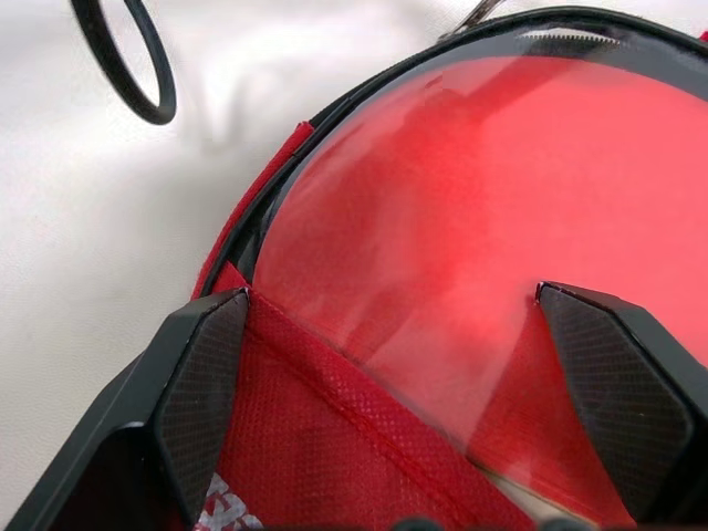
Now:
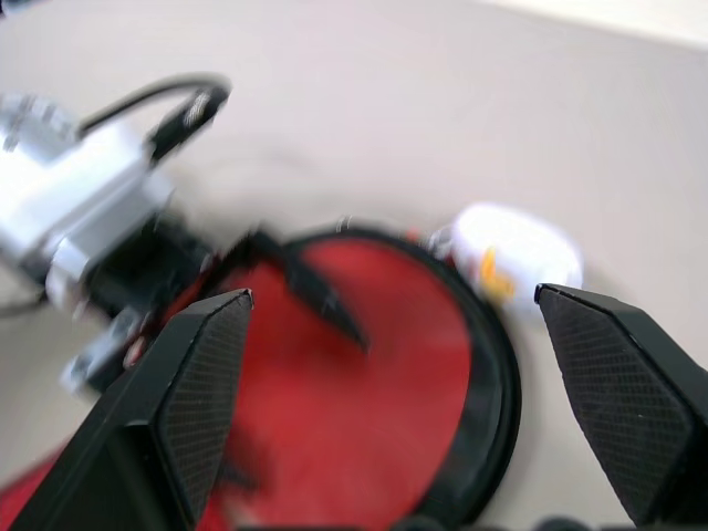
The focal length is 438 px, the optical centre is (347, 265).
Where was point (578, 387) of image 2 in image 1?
on the gripper
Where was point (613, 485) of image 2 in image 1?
on the gripper
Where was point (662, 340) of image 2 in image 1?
on the gripper
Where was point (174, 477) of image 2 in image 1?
on the gripper
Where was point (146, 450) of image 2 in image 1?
on the gripper
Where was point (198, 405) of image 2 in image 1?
on the gripper
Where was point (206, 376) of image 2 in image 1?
on the gripper
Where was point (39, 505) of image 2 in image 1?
on the gripper
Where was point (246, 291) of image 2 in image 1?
on the gripper
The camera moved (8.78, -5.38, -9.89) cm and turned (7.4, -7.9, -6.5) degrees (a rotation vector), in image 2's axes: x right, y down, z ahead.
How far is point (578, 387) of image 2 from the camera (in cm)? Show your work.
Match in image 1: it moves with the camera, so can't triangulate
Depth by eye ≈ 8.7 cm
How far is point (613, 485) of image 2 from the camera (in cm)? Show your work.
Match in image 1: it moves with the camera, so can't triangulate
Depth by eye ≈ 7.5 cm
